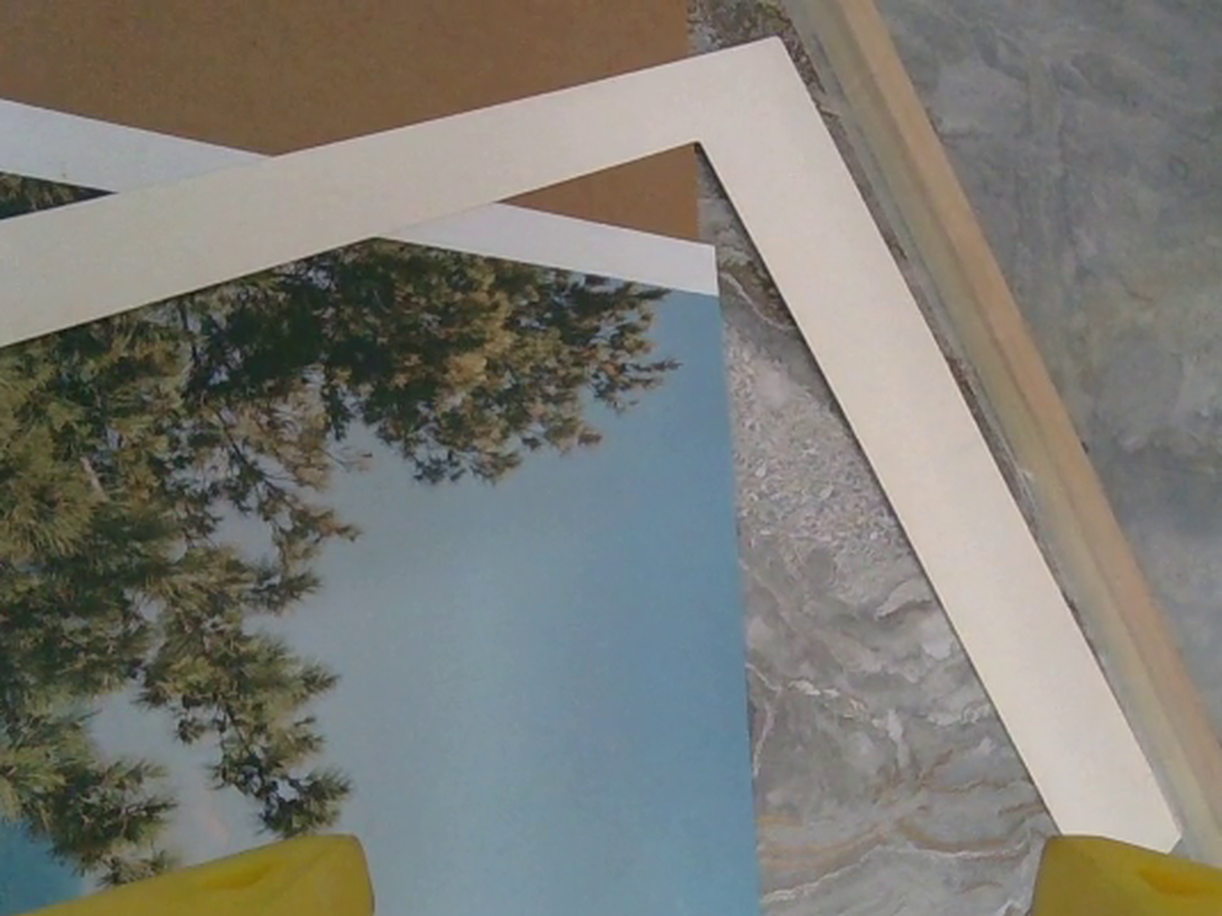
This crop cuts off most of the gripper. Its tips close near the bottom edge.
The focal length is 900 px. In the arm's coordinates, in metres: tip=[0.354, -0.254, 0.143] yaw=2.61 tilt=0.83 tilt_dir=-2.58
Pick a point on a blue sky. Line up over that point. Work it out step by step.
Blue sky: pixel (528, 633)
Going straight down, the gripper lands at: (450, 837)
Offset right in the picture ≈ 0.015 m
Offset up in the picture ≈ 0.047 m
Picture right, in the arm's axes = (cos(yaw), sin(yaw)) = (cos(2.61), sin(2.61)) = (-0.862, 0.507)
Picture up, in the arm's axes = (-sin(yaw), cos(yaw)) = (-0.507, -0.862)
Move = offset right * picture right + offset up * picture up = 0.015 * (-0.862, 0.507) + 0.047 * (-0.507, -0.862) = (-0.037, -0.033) m
Goal = tip + move = (0.354, -0.254) + (-0.037, -0.033) = (0.317, -0.287) m
Distance to move = sqrt((-0.037)^2 + (-0.033)^2) = 0.050 m
Already lined up (within 0.02 m)? 0.050 >= 0.02, so no
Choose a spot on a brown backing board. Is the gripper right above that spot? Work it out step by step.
Brown backing board: pixel (270, 74)
Going straight down, the gripper lands at: (450, 837)
Offset right in the picture ≈ -0.058 m
Offset up in the picture ≈ 0.176 m
Picture right, in the arm's axes = (cos(yaw), sin(yaw)) = (cos(2.61), sin(2.61)) = (-0.862, 0.507)
Picture up, in the arm's axes = (-sin(yaw), cos(yaw)) = (-0.507, -0.862)
Move = offset right * picture right + offset up * picture up = -0.058 * (-0.862, 0.507) + 0.176 * (-0.507, -0.862) = (-0.039, -0.181) m
Goal = tip + move = (0.354, -0.254) + (-0.039, -0.181) = (0.315, -0.435) m
Distance to move = sqrt((-0.039)^2 + (-0.181)^2) = 0.185 m
Lined up (within 0.02 m)? 0.185 >= 0.02, so no
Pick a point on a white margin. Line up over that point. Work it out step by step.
White margin: pixel (30, 275)
Going straight down, the gripper lands at: (450, 837)
Offset right in the picture ≈ -0.096 m
Offset up in the picture ≈ 0.112 m
Picture right, in the arm's axes = (cos(yaw), sin(yaw)) = (cos(2.61), sin(2.61)) = (-0.862, 0.507)
Picture up, in the arm's axes = (-sin(yaw), cos(yaw)) = (-0.507, -0.862)
Move = offset right * picture right + offset up * picture up = -0.096 * (-0.862, 0.507) + 0.112 * (-0.507, -0.862) = (0.026, -0.145) m
Goal = tip + move = (0.354, -0.254) + (0.026, -0.145) = (0.380, -0.399) m
Distance to move = sqrt(0.026^2 + (-0.145)^2) = 0.147 m
Already lined up (within 0.02 m)? 0.147 >= 0.02, so no
